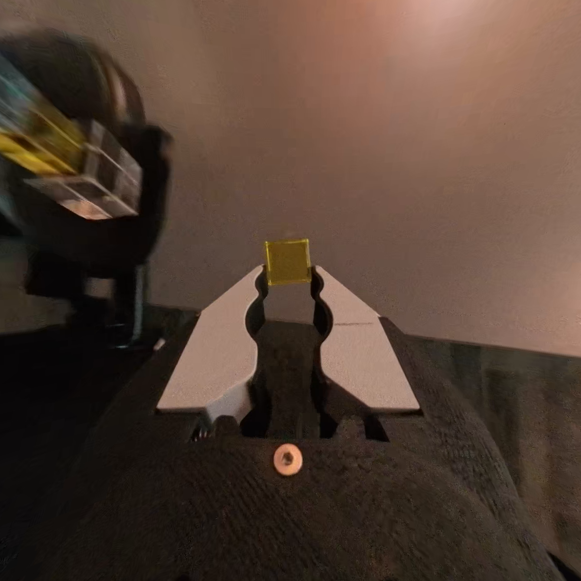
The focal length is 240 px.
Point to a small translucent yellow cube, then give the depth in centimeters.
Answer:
(287, 262), 13.7 centimeters

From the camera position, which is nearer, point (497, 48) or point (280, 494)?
point (280, 494)

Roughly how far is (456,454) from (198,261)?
0.803 feet

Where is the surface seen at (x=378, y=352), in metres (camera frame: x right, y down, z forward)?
(0.029, 0.020, 0.080)

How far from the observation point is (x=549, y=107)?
282mm

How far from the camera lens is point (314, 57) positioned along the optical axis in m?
0.299

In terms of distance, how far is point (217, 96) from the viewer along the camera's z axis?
288 mm

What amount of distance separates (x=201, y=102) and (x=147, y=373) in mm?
332

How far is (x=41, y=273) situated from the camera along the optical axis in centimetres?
24.4

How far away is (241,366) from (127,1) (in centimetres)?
50.8

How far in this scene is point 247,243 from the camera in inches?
9.99

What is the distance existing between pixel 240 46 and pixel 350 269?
1.026 ft

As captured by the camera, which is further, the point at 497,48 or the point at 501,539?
the point at 497,48

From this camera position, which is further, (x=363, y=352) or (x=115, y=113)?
(x=115, y=113)

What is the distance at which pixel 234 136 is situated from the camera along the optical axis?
0.912 ft

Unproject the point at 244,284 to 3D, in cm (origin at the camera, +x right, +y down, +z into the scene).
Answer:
(-2.2, -0.3, 11.5)

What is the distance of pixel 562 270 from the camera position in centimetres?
24.5

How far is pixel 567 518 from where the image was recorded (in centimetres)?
91.8

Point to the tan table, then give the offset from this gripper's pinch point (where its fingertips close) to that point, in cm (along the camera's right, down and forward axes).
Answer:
(408, 157), offset (13.2, -13.4, 11.8)
